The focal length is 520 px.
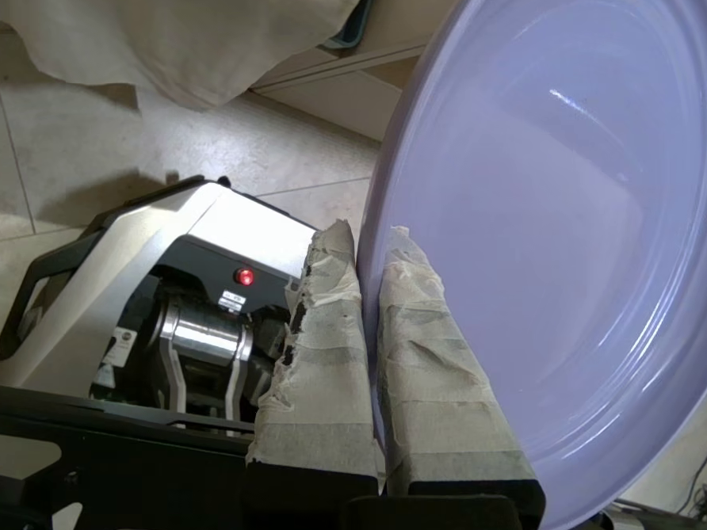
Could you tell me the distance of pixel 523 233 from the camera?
176mm

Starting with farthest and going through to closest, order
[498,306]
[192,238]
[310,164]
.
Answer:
[310,164] > [192,238] > [498,306]

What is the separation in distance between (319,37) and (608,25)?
0.48 metres

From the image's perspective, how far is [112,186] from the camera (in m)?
0.92

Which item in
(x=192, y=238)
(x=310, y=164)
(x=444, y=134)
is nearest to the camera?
(x=444, y=134)

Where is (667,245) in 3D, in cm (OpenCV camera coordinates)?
(11.7, -0.7, 20.0)

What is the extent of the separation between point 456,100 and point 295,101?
848 mm

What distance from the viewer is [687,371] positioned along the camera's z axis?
0.657 ft

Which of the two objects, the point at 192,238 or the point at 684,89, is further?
the point at 192,238

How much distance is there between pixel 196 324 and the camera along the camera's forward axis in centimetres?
82.3

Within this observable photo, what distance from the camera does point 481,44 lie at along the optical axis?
144 mm

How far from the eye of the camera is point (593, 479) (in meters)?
0.19

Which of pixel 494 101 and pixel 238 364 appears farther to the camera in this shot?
pixel 238 364

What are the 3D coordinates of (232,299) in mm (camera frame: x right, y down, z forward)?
(-194, 55, 821)

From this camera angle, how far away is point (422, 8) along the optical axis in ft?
1.73

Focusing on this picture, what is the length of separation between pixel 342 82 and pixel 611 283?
0.62 metres

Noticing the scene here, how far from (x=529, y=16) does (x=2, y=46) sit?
93.1 cm

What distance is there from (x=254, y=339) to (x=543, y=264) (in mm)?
745

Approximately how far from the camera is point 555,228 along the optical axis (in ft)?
0.59

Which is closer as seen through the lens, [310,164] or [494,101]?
[494,101]

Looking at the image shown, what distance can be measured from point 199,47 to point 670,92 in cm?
59.7

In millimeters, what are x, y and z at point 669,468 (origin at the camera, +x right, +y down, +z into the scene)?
(1347, 872, 2265)

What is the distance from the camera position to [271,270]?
0.83 meters
